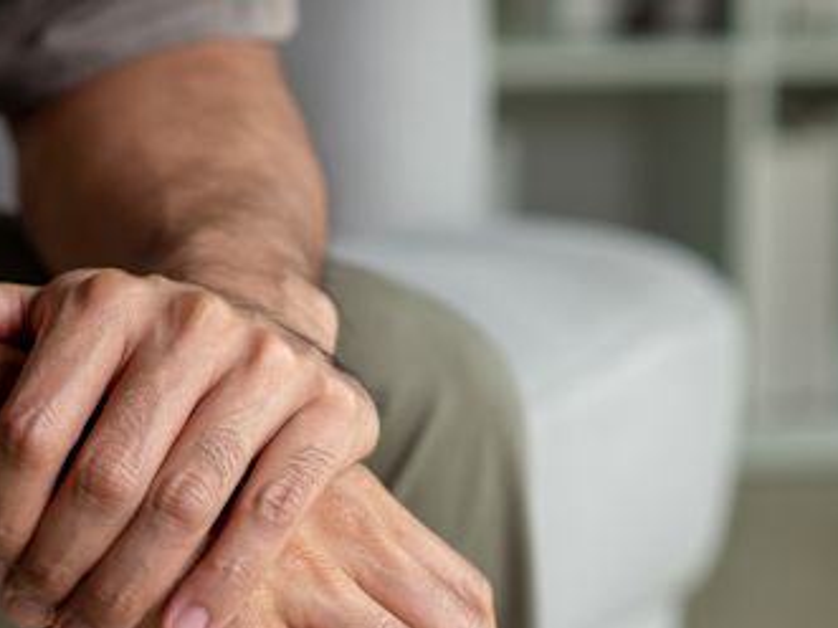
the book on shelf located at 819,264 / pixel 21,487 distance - 2.0m.
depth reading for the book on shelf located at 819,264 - 2.9m.
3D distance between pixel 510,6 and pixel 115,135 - 1.7m.
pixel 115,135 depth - 1.4m.
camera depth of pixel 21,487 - 1.0m.
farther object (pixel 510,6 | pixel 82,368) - Pixel 510,6.
